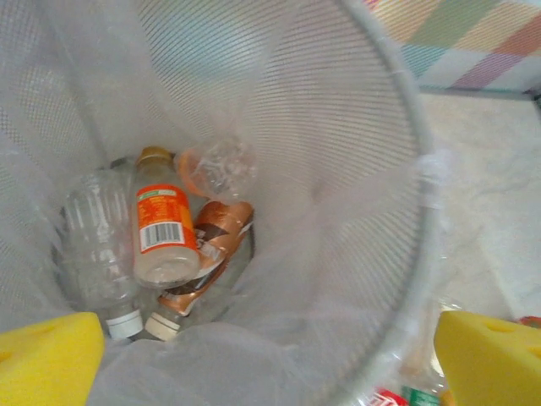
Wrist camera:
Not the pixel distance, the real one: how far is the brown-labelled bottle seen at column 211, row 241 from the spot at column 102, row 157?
about 0.150 meters

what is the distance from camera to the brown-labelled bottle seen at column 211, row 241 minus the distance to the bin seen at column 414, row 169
about 0.196 meters

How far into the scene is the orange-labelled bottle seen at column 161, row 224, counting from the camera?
about 0.307 meters

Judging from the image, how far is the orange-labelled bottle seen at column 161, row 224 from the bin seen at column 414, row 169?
about 0.227 meters

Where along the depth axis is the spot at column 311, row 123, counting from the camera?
about 0.241 meters

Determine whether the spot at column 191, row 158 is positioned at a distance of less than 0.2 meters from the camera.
no

